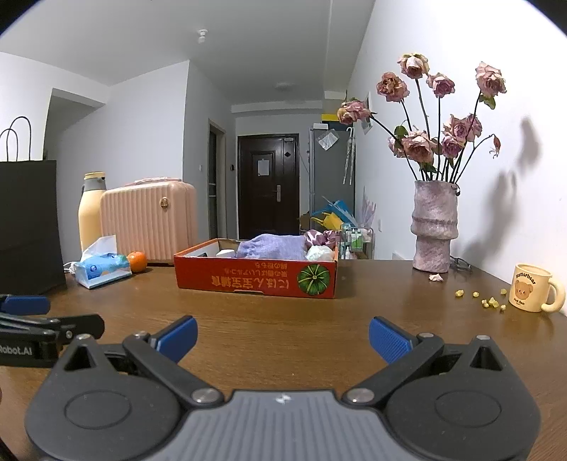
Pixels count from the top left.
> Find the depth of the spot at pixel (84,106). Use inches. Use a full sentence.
The distance between the lens and the spot at pixel (84,106) is 100.7 in.
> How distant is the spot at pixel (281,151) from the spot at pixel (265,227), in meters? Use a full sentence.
A straight line from the spot at pixel (265,227) to the spot at pixel (281,151) would be 1.503 m long.
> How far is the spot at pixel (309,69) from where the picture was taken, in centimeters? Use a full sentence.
In this image, the depth of the spot at pixel (309,69) is roughly 292.8 cm.
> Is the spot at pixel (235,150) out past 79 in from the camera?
yes
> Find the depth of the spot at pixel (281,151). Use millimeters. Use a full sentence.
In this image, the depth of the spot at pixel (281,151) is roughly 4703 mm.
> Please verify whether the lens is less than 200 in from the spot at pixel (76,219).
yes
